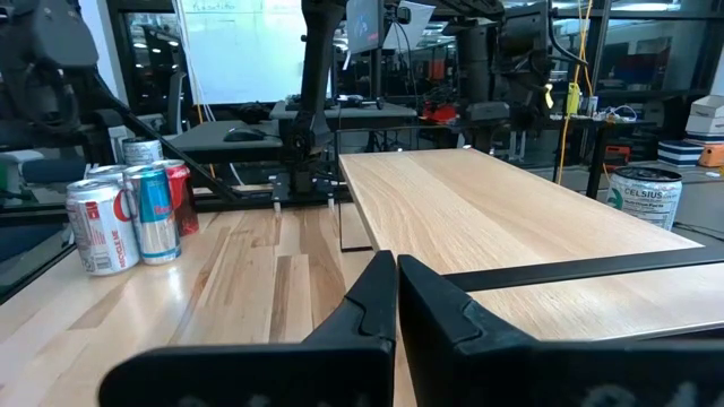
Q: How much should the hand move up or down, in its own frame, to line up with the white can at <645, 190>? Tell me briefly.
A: Move the gripper 5.2 centimetres down.
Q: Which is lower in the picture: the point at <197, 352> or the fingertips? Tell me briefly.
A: The point at <197, 352> is lower in the picture.
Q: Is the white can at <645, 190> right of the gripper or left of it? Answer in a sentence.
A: To grasp the white can at <645, 190>, the jaws have to slide right.
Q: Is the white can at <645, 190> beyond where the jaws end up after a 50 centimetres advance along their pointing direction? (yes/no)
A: No
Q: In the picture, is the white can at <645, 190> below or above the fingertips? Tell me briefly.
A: In the picture, the white can at <645, 190> is above the fingertips.
